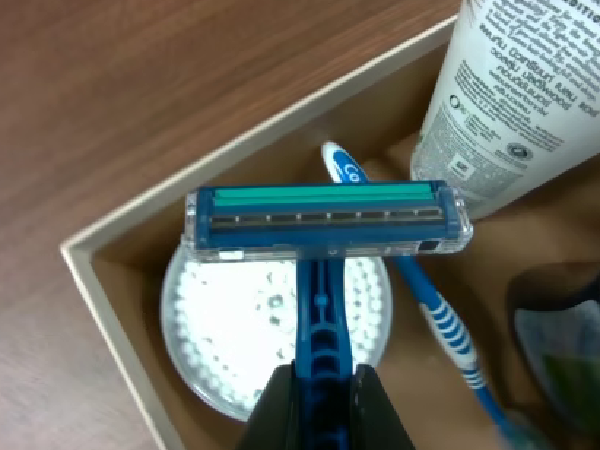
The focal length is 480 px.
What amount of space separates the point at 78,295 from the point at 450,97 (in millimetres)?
217

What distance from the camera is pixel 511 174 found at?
0.509 feet

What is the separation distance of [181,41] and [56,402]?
21.3cm

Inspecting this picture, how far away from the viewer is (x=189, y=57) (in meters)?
0.287

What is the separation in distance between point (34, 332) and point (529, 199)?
0.276 metres

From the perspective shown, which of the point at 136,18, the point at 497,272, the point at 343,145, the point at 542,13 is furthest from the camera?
the point at 136,18

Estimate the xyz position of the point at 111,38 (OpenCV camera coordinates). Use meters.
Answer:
(-0.114, -0.113, 0.294)

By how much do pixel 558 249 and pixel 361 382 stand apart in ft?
0.680

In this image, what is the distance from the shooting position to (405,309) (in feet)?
0.799

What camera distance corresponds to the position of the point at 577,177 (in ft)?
0.628

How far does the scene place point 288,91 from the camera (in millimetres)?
277

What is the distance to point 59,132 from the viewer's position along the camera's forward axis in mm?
284

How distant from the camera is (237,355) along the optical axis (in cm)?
17.1

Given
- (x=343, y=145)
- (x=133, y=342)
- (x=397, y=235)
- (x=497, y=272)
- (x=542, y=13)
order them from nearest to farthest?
(x=397, y=235), (x=542, y=13), (x=133, y=342), (x=343, y=145), (x=497, y=272)

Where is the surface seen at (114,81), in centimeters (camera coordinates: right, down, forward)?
(-11.0, -8.6, 28.8)

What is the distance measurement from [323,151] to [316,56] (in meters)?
0.102

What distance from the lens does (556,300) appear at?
181 millimetres

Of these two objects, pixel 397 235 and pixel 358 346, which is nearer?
pixel 397 235

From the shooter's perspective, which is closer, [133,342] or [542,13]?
[542,13]

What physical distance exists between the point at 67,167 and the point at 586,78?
263 mm

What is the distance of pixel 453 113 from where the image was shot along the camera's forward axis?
0.153m

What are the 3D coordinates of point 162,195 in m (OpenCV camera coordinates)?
(-0.047, -0.010, 0.166)

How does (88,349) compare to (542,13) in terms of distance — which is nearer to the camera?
(542,13)
